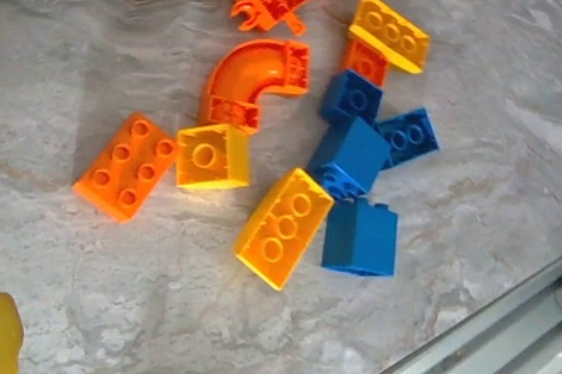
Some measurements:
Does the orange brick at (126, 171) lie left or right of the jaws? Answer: left
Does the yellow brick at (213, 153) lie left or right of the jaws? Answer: left
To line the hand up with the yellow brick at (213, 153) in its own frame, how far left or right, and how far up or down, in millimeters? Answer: 42mm left, then 75mm down
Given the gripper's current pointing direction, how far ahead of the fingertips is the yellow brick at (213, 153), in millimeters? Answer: around 191mm
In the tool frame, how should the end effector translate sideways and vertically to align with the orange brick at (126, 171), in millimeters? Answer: 82mm left, then 72mm down
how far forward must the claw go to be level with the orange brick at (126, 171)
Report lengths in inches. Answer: around 6.6in
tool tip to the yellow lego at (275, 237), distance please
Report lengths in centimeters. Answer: around 21.8cm
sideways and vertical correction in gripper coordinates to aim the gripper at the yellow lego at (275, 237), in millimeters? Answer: 8mm left, then 123mm down
